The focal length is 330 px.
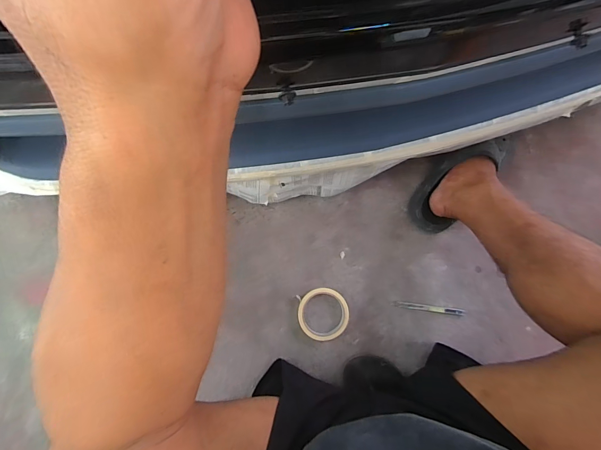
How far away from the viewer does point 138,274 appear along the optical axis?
0.125 m

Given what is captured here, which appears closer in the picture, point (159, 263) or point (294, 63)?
point (159, 263)

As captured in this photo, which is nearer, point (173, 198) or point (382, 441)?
point (173, 198)

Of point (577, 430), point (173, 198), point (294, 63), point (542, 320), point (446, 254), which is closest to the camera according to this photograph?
point (173, 198)

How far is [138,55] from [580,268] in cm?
53.4

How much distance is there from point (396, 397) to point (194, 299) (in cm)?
45.3

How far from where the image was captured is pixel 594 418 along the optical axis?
14.02 inches

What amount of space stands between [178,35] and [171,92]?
1.4 cm

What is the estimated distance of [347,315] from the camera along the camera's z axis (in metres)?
0.638

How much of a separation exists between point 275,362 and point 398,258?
31.3 cm

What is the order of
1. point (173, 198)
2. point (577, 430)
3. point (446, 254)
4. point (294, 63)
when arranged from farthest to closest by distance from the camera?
point (446, 254)
point (294, 63)
point (577, 430)
point (173, 198)

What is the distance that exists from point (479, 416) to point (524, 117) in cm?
43.6

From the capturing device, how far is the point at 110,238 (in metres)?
0.112

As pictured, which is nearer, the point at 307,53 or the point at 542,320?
the point at 542,320

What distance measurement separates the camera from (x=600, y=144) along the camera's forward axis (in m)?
0.706

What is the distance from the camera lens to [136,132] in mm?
87

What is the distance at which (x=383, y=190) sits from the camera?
68.2cm

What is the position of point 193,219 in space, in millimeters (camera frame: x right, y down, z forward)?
(-40, -2, 126)

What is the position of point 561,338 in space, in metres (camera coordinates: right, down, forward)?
(0.350, 0.153, 0.447)

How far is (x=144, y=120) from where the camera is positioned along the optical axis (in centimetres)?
8.6

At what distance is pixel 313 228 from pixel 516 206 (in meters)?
0.351

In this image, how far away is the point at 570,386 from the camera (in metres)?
0.379

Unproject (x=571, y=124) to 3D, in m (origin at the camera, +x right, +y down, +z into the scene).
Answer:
(0.581, -0.216, 0.714)
